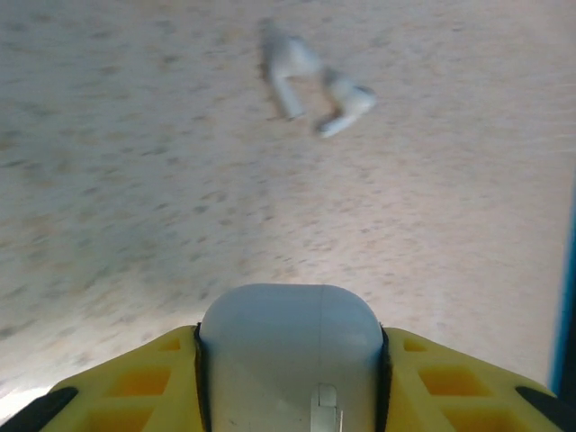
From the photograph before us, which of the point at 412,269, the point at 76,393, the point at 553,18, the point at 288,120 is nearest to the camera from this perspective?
the point at 76,393

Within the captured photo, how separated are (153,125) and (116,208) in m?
0.031

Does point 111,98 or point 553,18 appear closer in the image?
point 111,98

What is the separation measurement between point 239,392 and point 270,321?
17 mm

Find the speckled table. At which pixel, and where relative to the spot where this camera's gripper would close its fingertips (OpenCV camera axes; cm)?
(135, 180), offset (-5.4, -4.8, 2.8)

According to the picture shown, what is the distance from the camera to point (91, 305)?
11.6 centimetres

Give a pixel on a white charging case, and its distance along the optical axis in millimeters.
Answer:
[290,328], 72 millimeters

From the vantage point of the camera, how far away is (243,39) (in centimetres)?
13.9

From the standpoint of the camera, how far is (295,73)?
0.478 feet

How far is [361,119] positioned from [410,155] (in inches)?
1.92

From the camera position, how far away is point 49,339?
110 mm

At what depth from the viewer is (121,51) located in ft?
0.373

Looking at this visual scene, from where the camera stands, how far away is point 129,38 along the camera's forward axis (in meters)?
0.115

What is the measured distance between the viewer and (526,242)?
35.0 centimetres

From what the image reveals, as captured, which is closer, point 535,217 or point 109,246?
point 109,246

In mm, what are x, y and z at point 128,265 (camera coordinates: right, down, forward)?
(-56, 16, 122)

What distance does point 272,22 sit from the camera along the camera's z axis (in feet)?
0.480

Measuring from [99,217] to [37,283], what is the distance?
0.027 metres

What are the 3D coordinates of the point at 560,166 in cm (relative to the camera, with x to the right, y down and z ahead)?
(30.0, -5.9, 38.5)
